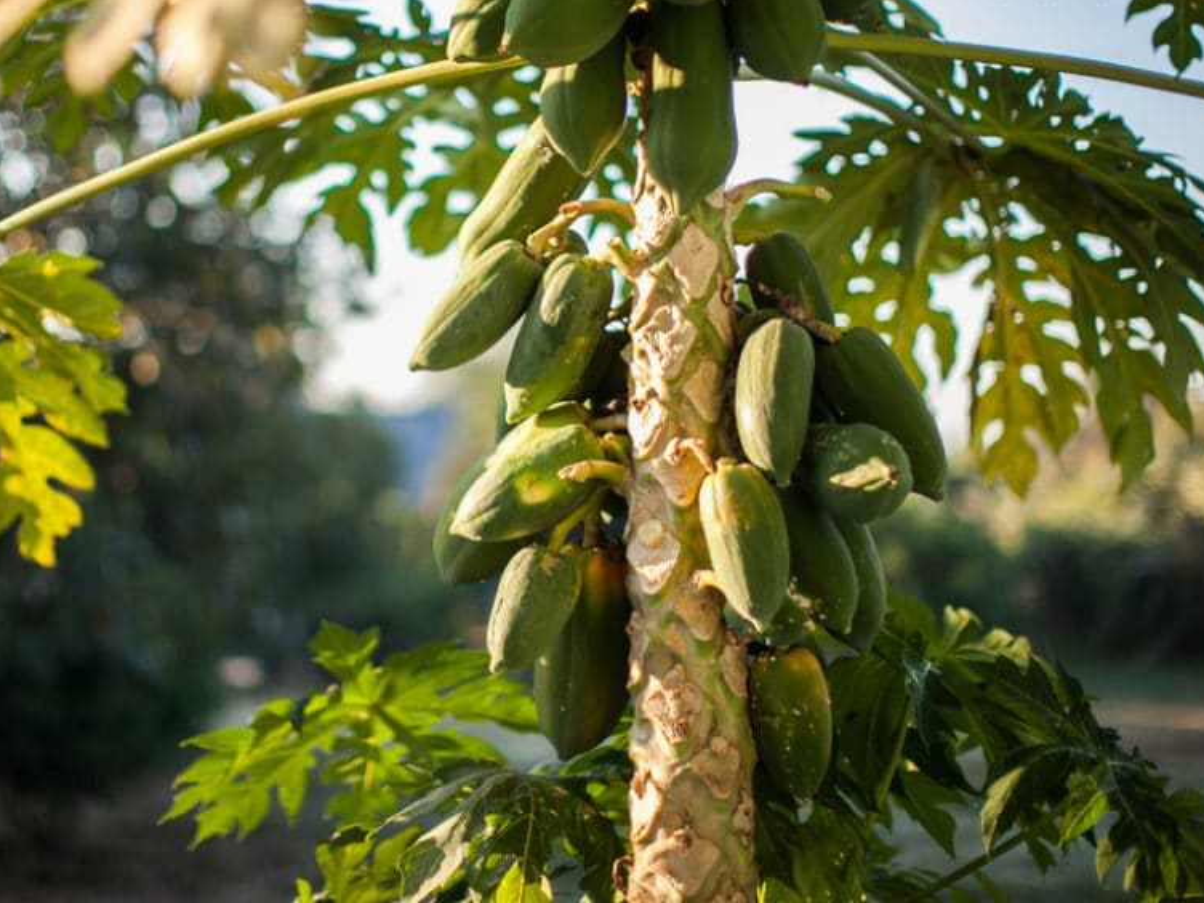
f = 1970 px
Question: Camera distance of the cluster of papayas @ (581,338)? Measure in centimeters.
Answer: From where the picture was taken, the cluster of papayas @ (581,338) is about 183.6cm away.

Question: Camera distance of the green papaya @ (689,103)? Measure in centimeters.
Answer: From where the picture was taken, the green papaya @ (689,103) is about 175.2cm away.

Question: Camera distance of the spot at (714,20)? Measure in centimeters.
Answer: From where the picture was taken, the spot at (714,20) is about 177.4cm away.

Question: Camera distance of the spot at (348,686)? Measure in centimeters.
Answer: From where the picture was taken, the spot at (348,686) is about 235.2cm away.

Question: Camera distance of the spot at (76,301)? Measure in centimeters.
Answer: From where the picture was taken, the spot at (76,301) is about 244.1cm away.

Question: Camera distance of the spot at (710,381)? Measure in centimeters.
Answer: From where the picture was taken, the spot at (710,381) is about 183.1cm away.

